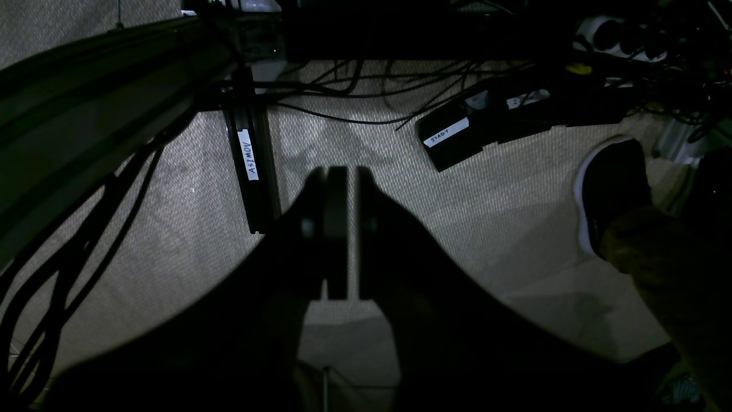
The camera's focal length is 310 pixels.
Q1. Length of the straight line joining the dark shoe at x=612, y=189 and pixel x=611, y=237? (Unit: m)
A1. About 0.061 m apart.

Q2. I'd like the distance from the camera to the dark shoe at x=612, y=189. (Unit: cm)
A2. It's about 40.1 cm away.

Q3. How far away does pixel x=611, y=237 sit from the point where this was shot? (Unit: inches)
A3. Depth: 15.9 in.

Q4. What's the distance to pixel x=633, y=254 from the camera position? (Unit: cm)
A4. Looks like 38.0 cm.

